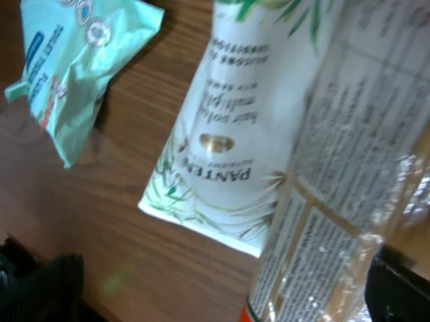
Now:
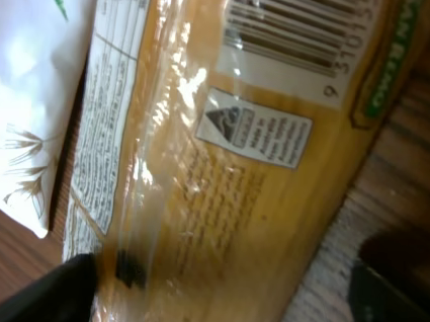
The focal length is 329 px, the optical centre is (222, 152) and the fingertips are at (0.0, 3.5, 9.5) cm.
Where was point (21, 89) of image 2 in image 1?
[277, 132]
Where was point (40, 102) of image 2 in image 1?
[289, 139]
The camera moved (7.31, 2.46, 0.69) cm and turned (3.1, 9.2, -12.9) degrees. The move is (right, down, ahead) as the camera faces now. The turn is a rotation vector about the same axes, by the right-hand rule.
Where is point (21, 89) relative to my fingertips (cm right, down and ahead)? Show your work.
Same point in image 1: (277, 132)
Lens distortion: small
Corrected for the turn = (277, 132) rotated by (-3.1, -9.2, 12.9) degrees = (225, 157)
Parallax in x = 225 - 21 = 204 px
Pixels from centre = 225 - 222 = 3 px
Depth = (focal length * move right - pixels from centre * move ahead) / parallax = (329 * 7.31 - 3 * 0.69) / 204 = (2404.99 - 2.07) / 204 = 2402.92 / 204 = 11.8 cm
Right of the camera = (x - centre x) * depth / focal length = (21 - 222) * 11.8 / 329 = -7.2 cm
Down from the camera = (y - centre y) * depth / focal length = (89 - 152) * 11.8 / 329 = -2.3 cm
From the fingertips = (right, down, depth) - fingertips = (-7.2, -2.3, 11.8) - (0.0, 3.5, 9.5) = (-7.2, -5.8, 2.3) cm
Would the fingertips close on that exact spot? no
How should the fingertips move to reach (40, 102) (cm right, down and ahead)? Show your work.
Same point in image 1: (289, 139)
Lens distortion: small
Corrected for the turn = (289, 139) rotated by (-3.1, -9.2, 12.9) degrees = (235, 166)
Parallax in x = 235 - 40 = 195 px
Pixels from centre = 235 - 222 = 13 px
Depth = (focal length * move right - pixels from centre * move ahead) / parallax = (329 * 7.31 - 13 * 0.69) / 195 = (2404.99 - 8.97) / 195 = 2396.02 / 195 = 12.3 cm
Right of the camera = (x - centre x) * depth / focal length = (40 - 222) * 12.3 / 329 = -6.8 cm
Down from the camera = (y - centre y) * depth / focal length = (102 - 152) * 12.3 / 329 = -1.9 cm
From the fingertips = (right, down, depth) - fingertips = (-6.8, -1.9, 12.3) - (0.0, 3.5, 9.5) = (-6.8, -5.4, 2.8) cm
Would the fingertips close on that exact spot? no
